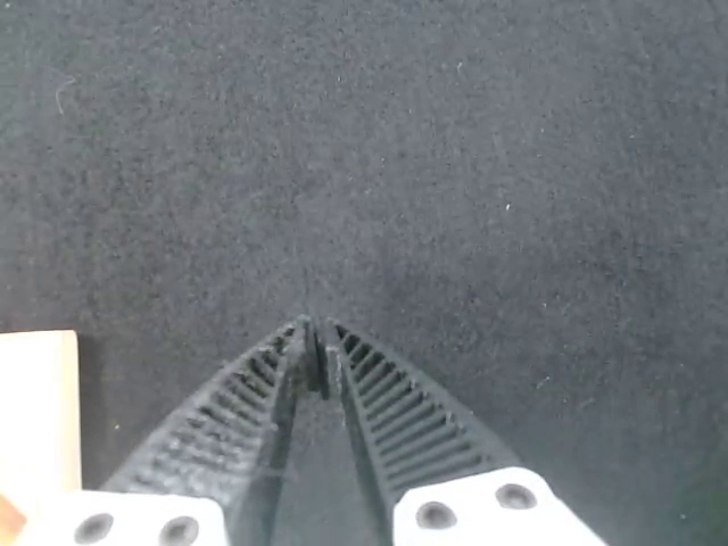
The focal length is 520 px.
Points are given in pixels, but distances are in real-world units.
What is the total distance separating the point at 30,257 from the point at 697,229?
20.2cm

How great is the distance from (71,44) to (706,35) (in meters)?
0.202

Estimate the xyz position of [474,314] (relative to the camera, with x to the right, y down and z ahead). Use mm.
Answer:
(35, 14, 152)

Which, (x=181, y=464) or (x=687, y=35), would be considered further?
(x=687, y=35)

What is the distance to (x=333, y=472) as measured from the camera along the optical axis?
0.148 m

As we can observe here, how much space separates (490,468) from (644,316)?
93 millimetres

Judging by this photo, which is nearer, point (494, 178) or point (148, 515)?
point (148, 515)

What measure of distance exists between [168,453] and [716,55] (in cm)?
18.7

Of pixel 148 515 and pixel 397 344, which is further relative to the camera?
pixel 397 344

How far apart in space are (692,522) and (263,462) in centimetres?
12.9

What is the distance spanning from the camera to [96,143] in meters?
0.163

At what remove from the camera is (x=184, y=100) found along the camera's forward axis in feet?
0.538

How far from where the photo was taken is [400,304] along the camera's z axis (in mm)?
153

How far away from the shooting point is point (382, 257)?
0.510 ft

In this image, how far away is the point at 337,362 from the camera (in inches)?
4.53

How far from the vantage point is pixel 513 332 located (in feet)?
0.496

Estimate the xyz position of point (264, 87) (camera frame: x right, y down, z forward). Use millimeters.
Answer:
(-29, -57, 164)

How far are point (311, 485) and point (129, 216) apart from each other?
0.097 meters

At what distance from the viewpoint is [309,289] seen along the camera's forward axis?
15.5cm

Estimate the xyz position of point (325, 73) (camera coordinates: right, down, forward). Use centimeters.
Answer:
(-1.0, -6.1, 16.4)

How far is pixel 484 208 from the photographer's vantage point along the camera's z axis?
0.513ft
